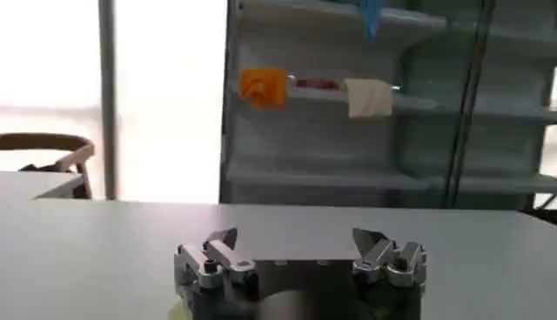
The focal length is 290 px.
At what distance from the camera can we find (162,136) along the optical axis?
170.0 cm

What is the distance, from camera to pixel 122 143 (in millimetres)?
1692

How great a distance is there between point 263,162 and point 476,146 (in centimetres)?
130.3

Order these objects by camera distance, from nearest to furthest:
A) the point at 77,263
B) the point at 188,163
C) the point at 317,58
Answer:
the point at 77,263, the point at 317,58, the point at 188,163

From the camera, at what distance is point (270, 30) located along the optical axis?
57.74 inches

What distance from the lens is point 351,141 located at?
161.2 centimetres

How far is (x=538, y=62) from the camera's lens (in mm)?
1655

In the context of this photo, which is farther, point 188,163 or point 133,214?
point 188,163

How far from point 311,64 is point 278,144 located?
462mm

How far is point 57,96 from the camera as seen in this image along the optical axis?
1.631 meters

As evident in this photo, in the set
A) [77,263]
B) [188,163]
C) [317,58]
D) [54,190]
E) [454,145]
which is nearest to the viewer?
[77,263]

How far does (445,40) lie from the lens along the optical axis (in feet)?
4.181

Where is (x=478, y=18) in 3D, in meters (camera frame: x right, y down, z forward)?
(0.769, -0.561, 1.102)

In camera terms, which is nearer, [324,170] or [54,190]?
[54,190]

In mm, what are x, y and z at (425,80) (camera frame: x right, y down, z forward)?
(709, -405, 1389)

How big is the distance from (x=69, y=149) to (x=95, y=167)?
0.180m

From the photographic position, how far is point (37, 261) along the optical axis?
38.1 centimetres

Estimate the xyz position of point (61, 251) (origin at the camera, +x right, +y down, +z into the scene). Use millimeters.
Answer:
(-313, 126, 408)

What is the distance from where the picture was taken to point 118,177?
1.729 m

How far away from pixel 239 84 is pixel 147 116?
2.711 feet

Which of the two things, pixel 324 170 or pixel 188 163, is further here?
pixel 188 163

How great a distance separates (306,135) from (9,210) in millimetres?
1254

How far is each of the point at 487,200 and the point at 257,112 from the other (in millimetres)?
1494
